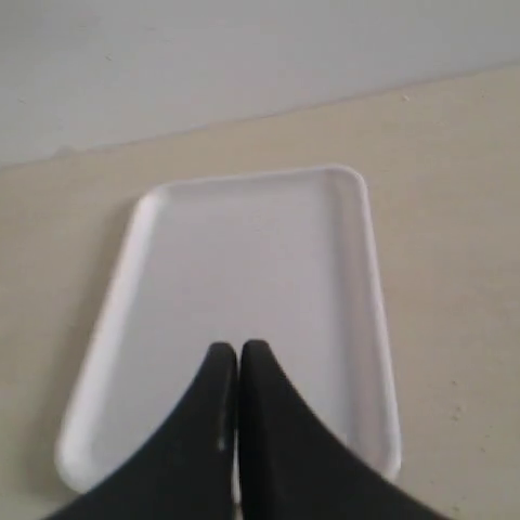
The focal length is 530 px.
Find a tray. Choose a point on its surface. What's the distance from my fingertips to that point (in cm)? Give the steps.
Where the fingertips would meet: at (237, 378), depth: about 12.0 cm
Tray: at (234, 260), depth: about 41.5 cm
Ahead = object depth - fingertip depth = 41.5 - 12.0 = 29.5 cm
Right of the fingertips: about -0.4 cm
Down from the fingertips: about -1.4 cm
Distance = sqrt(ahead^2 + right^2 + down^2) = sqrt(29.5^2 + (-0.4)^2 + (-1.4)^2) = 29.5 cm
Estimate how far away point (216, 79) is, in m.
0.510
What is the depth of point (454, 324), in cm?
33.7
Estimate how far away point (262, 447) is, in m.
0.077
